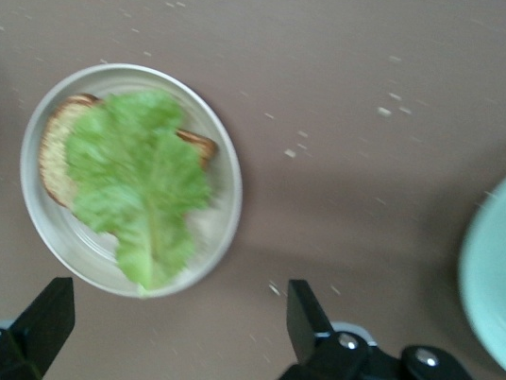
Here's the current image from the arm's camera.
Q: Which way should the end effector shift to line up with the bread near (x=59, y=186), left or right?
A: left
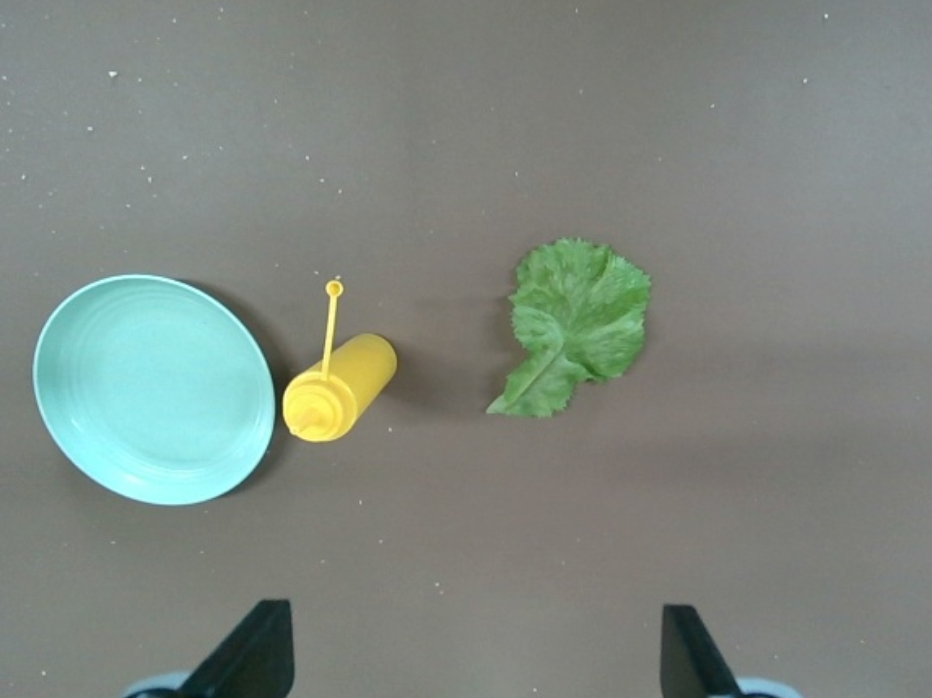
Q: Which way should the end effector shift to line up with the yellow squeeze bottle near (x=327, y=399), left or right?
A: left
